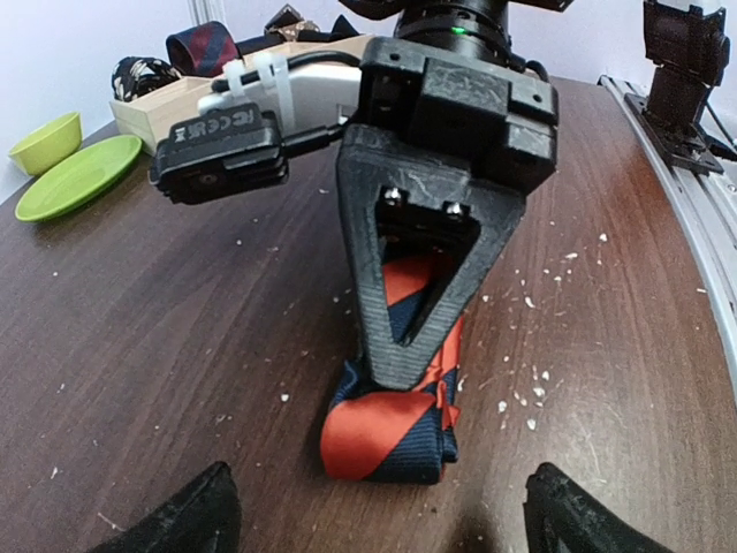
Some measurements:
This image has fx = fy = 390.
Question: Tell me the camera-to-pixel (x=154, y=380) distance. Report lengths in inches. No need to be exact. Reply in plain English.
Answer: The depth is 6 inches.

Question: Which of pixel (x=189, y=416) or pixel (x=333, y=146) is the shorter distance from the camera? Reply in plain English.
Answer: Pixel (x=189, y=416) is closer.

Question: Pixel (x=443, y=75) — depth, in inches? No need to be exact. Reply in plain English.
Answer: The depth is 4 inches.

